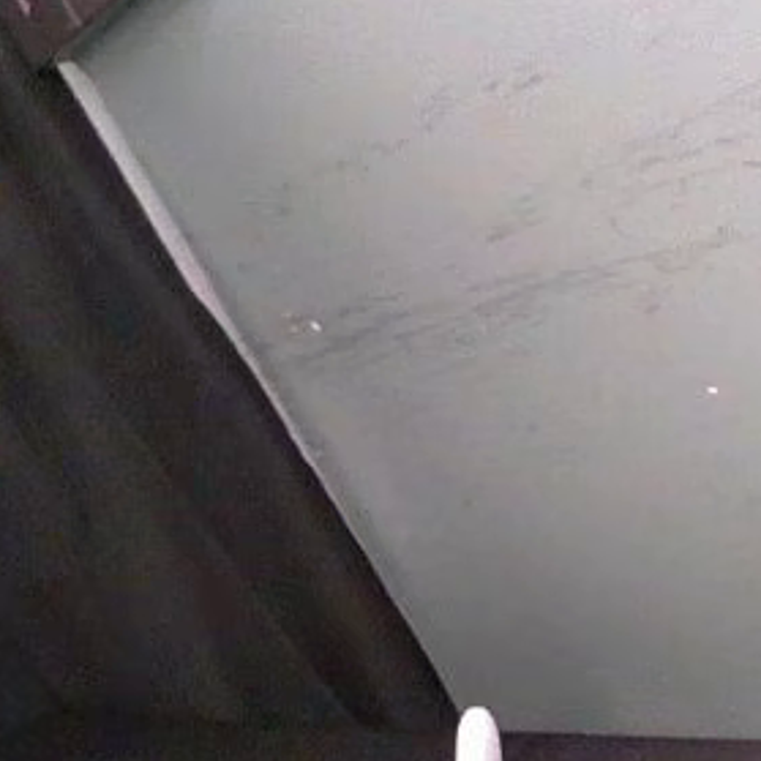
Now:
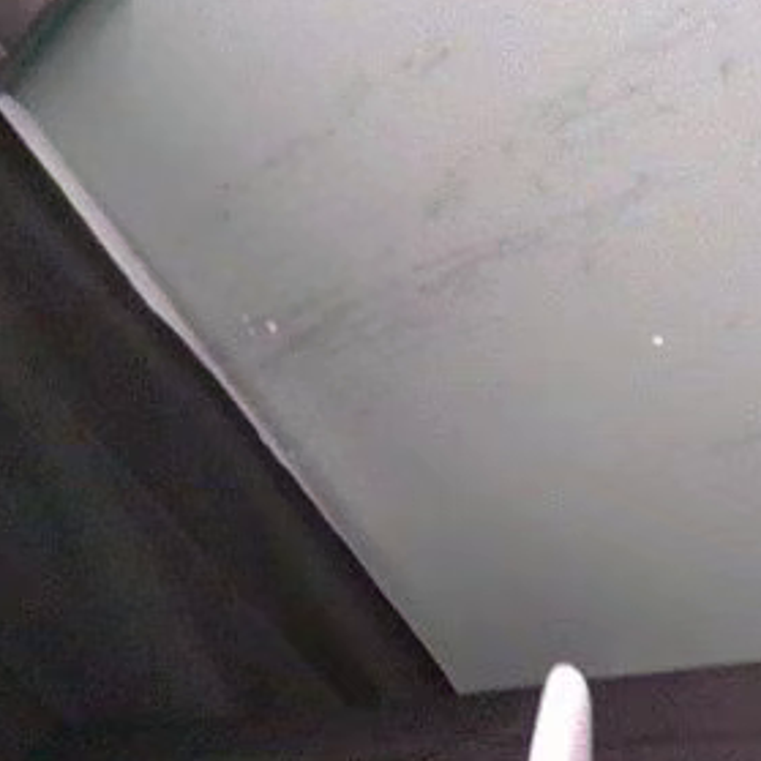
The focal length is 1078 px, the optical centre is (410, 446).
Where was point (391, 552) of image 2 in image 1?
[406, 564]
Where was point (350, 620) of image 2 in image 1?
[357, 628]
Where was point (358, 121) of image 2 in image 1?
[435, 135]
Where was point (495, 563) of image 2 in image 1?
[511, 588]
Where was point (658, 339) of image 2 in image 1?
[713, 389]
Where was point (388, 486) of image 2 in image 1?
[412, 500]
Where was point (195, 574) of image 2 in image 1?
[207, 565]
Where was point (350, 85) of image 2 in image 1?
[432, 99]
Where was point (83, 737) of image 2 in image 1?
[80, 720]
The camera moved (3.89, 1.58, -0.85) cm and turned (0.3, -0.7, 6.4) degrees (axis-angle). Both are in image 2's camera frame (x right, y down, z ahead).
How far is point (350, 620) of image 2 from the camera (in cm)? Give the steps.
In image 1: (357, 628)
Lens distortion: small
Corrected for the turn = (357, 628) rotated by (-0.3, 0.7, -6.4) degrees = (391, 638)
Parallax in x = 391 - 350 = 41 px
Pixels from centre = 391 - 410 = -19 px
Depth = (focal length * move right - pixels from centre * move ahead) / parallax = (1078 * 3.89 - (-19) * (-0.85)) / 41 = (4193.42 - 16.15) / 41 = 4177.27 / 41 = 101.9 cm
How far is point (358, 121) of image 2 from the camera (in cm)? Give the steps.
In image 1: (435, 135)
Lens distortion: small
Corrected for the turn = (435, 135) rotated by (-0.3, 0.7, -6.4) degrees = (414, 139)
Parallax in x = 414 - 358 = 56 px
Pixels from centre = 414 - 410 = 4 px
Depth = (focal length * move right - pixels from centre * move ahead) / parallax = (1078 * 3.89 - 4 * (-0.85)) / 56 = (4193.42 - (-3.4)) / 56 = 4196.82 / 56 = 74.9 cm
